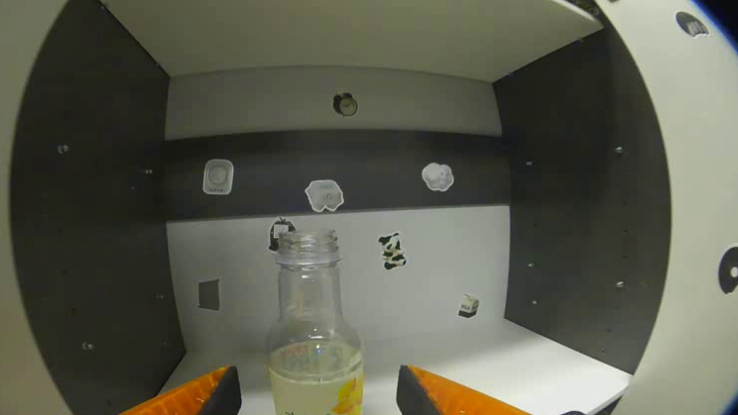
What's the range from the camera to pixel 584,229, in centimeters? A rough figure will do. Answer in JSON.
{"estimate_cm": 31}

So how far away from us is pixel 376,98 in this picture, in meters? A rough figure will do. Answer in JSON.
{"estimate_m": 0.41}

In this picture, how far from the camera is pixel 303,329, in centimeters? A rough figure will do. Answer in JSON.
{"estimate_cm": 16}

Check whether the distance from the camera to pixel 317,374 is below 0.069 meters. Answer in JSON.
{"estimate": false}

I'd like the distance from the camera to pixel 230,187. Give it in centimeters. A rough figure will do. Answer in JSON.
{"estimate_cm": 35}

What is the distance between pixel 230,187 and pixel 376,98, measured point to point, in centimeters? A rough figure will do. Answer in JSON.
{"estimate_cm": 23}

